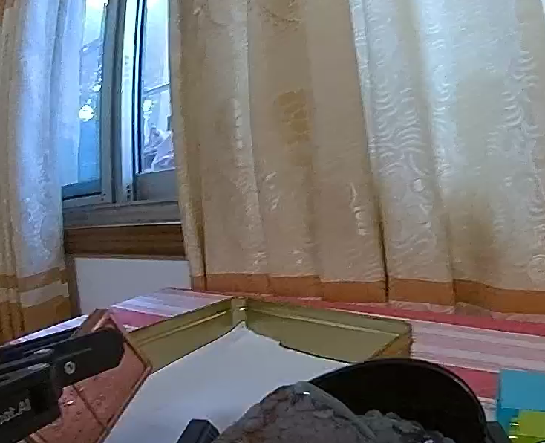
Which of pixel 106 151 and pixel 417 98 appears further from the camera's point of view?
pixel 106 151

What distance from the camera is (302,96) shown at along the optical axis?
615mm

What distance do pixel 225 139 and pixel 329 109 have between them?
0.17 metres

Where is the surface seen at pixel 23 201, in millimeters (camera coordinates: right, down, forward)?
(-550, -66, 902)

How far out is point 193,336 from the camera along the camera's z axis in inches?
16.38

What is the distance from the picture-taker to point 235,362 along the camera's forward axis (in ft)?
1.31

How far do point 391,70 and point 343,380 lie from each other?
1.601ft

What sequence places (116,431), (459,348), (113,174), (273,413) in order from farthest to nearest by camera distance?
1. (113,174)
2. (459,348)
3. (116,431)
4. (273,413)

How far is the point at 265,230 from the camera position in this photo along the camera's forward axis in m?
0.66

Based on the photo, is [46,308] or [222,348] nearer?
[222,348]

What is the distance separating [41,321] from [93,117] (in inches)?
19.80

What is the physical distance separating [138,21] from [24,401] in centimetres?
109.6

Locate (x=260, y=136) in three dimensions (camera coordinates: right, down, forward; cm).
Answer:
(-1.9, -12.0, 63.9)

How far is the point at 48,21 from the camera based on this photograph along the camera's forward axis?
3.032ft

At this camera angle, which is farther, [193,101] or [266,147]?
[193,101]

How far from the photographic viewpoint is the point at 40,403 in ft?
0.41

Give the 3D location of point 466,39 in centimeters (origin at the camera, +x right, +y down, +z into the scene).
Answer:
(23.0, -23.9, 50.6)

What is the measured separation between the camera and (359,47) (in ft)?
1.83

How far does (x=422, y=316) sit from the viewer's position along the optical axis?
527mm

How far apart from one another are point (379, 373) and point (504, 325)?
17.64 inches

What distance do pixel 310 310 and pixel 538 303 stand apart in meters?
0.29

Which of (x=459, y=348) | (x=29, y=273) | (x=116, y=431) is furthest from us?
(x=29, y=273)

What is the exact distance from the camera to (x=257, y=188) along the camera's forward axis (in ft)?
2.15
